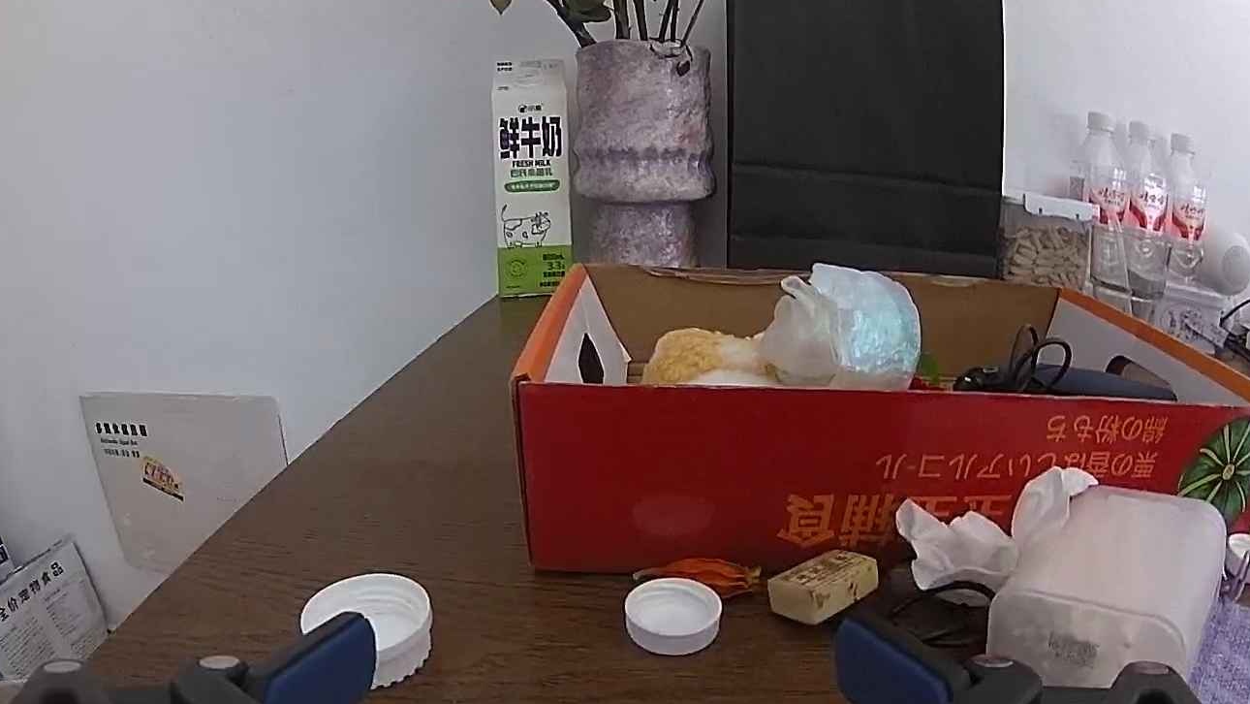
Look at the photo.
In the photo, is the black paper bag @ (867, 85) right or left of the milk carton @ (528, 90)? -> right
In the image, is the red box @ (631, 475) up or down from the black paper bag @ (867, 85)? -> down
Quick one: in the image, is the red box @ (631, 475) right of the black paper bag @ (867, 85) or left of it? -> left
